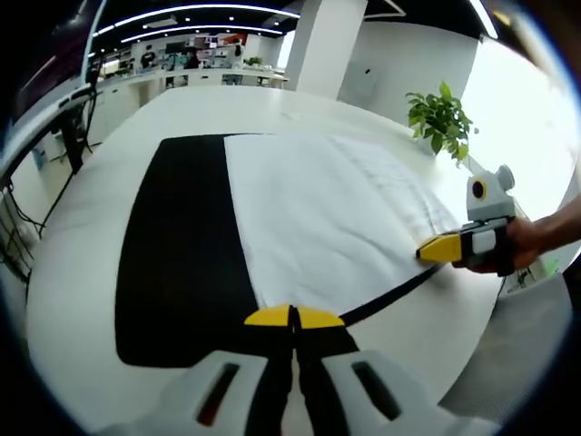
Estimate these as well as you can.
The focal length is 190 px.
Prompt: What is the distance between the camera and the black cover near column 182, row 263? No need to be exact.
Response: 12 cm

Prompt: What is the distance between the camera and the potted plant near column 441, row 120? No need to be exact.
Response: 57 cm

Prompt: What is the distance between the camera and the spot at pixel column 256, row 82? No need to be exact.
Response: 386 cm

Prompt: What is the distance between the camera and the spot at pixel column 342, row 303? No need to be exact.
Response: 13 cm

